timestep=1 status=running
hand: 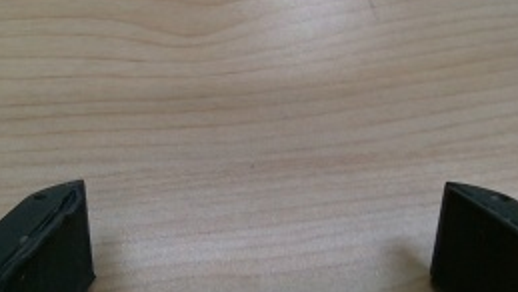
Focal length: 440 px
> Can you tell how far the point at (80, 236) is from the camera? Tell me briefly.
Estimated at 81 millimeters.
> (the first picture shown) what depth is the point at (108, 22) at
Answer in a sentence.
The depth is 141 millimeters.
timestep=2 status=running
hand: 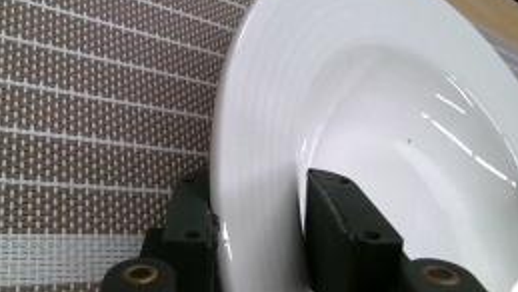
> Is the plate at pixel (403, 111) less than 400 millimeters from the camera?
Yes
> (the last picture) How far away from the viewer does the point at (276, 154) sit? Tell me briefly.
About 92 millimeters.
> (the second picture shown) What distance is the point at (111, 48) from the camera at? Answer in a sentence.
The point at (111, 48) sits about 124 millimeters away.
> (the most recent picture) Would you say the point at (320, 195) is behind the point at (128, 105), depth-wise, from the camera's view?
No
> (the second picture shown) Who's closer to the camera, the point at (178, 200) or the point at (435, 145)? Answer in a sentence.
The point at (178, 200) is closer.
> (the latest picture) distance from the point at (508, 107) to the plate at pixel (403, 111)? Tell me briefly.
About 60 millimeters.
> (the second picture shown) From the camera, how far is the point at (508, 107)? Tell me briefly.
Around 206 millimeters.
